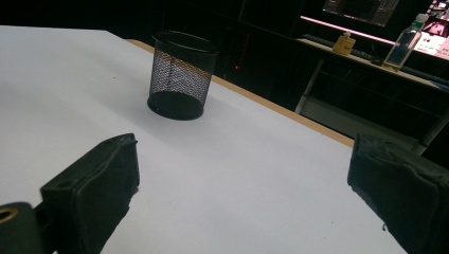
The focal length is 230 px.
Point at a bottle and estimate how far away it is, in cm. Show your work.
Pixel: (407, 40)
Opposite edges: (399, 37), (414, 47)
Size in the image = √((414 - 399)² + (47 - 37)²) = 18 px
Real size ≈ 7.8 cm
Distance = focal length × real size / size in the image = 230 × 7.8 / 18 = 99.7 cm
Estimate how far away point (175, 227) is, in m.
0.176
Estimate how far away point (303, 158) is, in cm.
31.6
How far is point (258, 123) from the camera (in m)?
0.377
